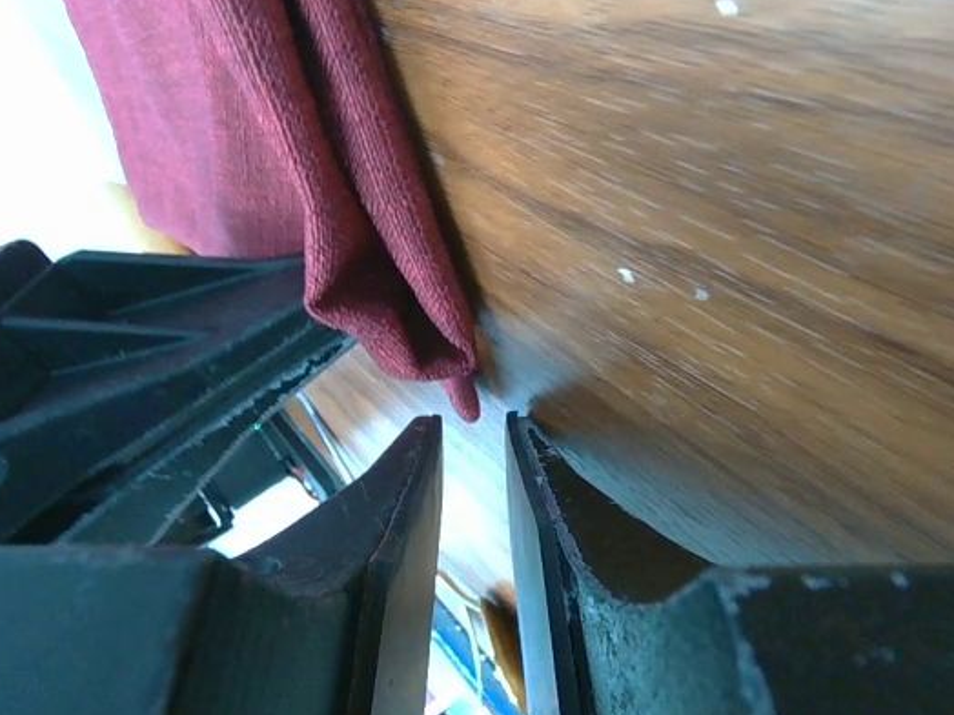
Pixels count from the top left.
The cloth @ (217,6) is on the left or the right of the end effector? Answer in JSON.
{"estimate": "left"}

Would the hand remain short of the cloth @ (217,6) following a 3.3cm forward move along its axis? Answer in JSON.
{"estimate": false}

